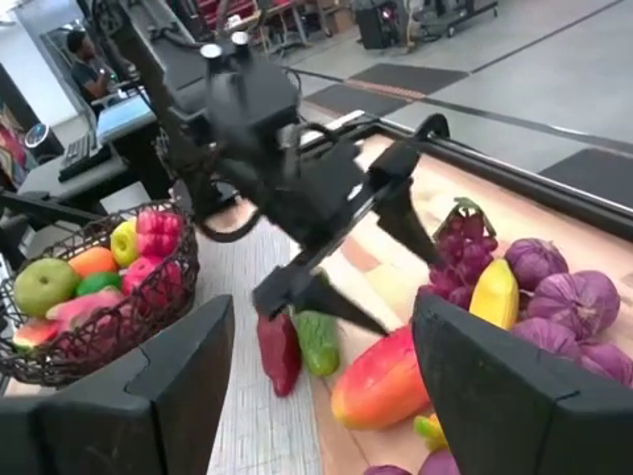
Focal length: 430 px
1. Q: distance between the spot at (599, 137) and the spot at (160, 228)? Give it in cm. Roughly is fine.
232 cm.
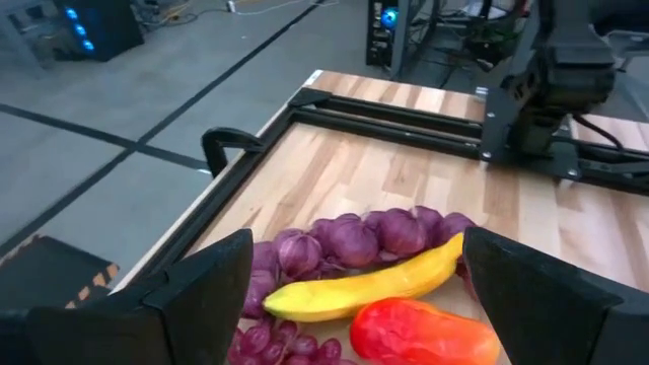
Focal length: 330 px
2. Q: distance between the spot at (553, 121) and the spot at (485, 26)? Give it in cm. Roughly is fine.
214 cm.
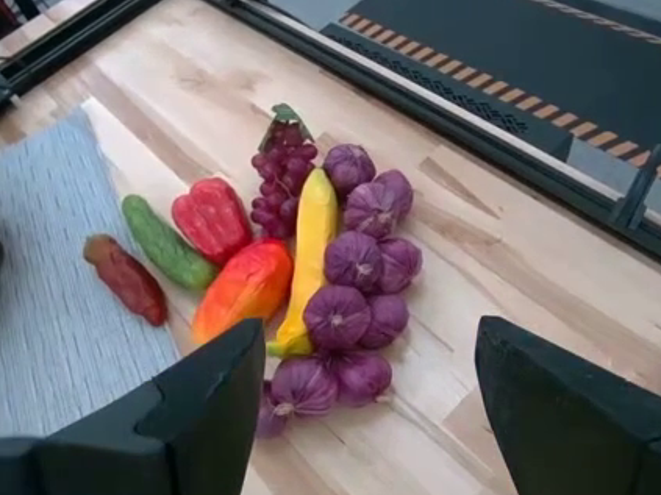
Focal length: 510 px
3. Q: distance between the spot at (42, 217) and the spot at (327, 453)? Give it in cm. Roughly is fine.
44 cm.
